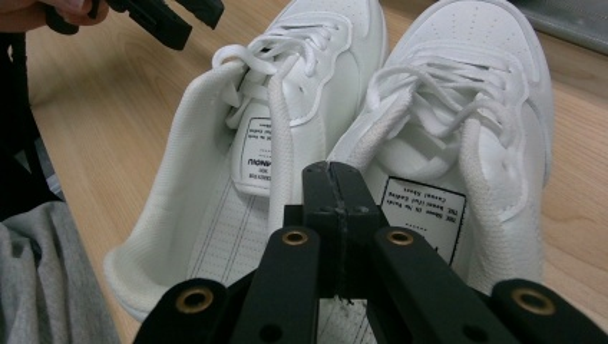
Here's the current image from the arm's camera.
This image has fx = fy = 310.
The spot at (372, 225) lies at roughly 78 millimetres from the camera.
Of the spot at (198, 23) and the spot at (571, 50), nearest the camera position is the spot at (571, 50).
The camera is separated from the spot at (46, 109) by 335 millimetres.
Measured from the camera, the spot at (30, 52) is 402 millimetres away.
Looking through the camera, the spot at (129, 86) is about 322 millimetres away.
